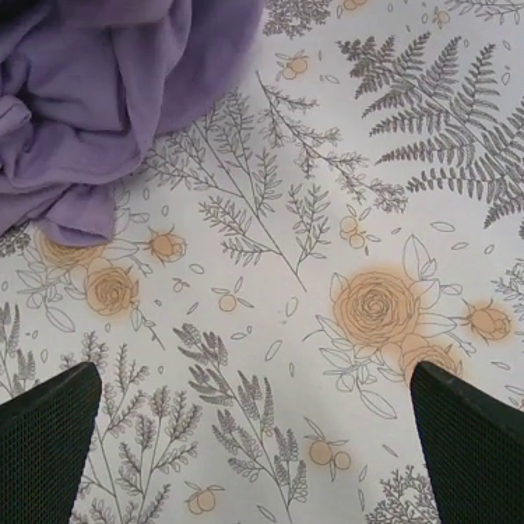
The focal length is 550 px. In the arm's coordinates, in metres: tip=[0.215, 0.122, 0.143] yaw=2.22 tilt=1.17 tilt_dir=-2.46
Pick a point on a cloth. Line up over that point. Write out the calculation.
Cloth: pixel (80, 60)
Going straight down, the gripper lands at: (276, 418)
Error right in the image ≈ -0.083 m
Error up in the image ≈ 0.150 m
Image right, in the arm's axes = (cos(yaw), sin(yaw)) = (cos(2.22), sin(2.22)) = (-0.605, 0.797)
Image up, in the arm's axes = (-sin(yaw), cos(yaw)) = (-0.797, -0.605)
Move = error right · image right + error up · image up = -0.083 · (-0.605, 0.797) + 0.150 · (-0.797, -0.605) = (-0.069, -0.157) m
Goal = tip + move = (0.215, 0.122) + (-0.069, -0.157) = (0.146, -0.035) m
Length of the move = √((-0.069)² + (-0.157)²) = 0.171 m
Lined up before moving (within 0.02 m)? 0.171 ≥ 0.02, so no
